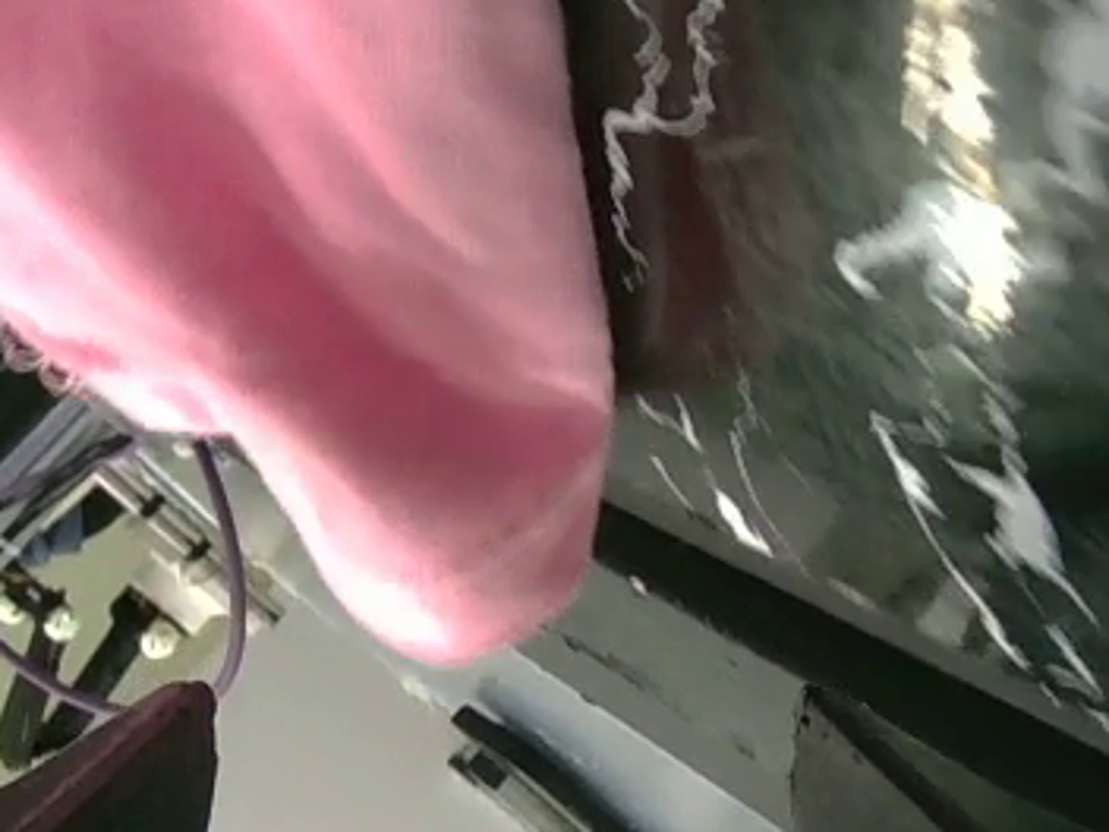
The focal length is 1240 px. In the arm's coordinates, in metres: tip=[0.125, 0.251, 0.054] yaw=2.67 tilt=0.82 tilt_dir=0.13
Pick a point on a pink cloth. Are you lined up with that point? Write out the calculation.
Pink cloth: at (171, 61)
Going straight down, the gripper lands at: (723, 448)
Error right in the image ≈ -0.050 m
Error up in the image ≈ 0.060 m
Image right, in the arm's axes = (cos(yaw), sin(yaw)) = (cos(2.67), sin(2.67)) = (-0.891, 0.454)
Image up, in the arm's axes = (-sin(yaw), cos(yaw)) = (-0.454, -0.891)
Move = error right × image right + error up × image up = -0.050 × (-0.891, 0.454) + 0.060 × (-0.454, -0.891) = (0.017, -0.076) m
Target = tip + move = (0.125, 0.251) + (0.017, -0.076) = (0.142, 0.175) m
Length of the move = √(0.017² + (-0.076)²) = 0.078 m
Lined up (within 0.02 m)? 0.078 ≥ 0.02, so no
